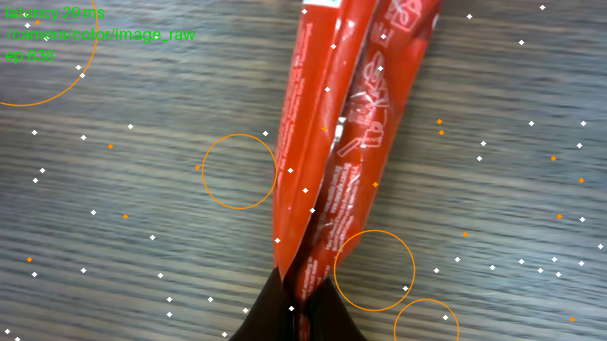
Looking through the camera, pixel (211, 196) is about 3.6 inches away.
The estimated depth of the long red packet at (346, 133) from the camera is 2.6 inches.
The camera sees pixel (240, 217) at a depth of 3.7 inches.
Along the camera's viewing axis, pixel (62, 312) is 5.1 inches out.
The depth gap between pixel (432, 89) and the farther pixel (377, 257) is 0.8 inches.
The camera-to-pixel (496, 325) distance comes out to 3.7 inches.
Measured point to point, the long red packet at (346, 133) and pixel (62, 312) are 5.7 inches apart.
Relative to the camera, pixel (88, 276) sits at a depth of 4.6 inches.
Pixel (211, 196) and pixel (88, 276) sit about 2.7 inches from each other.
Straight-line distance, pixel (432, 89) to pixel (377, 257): 1.9 inches.
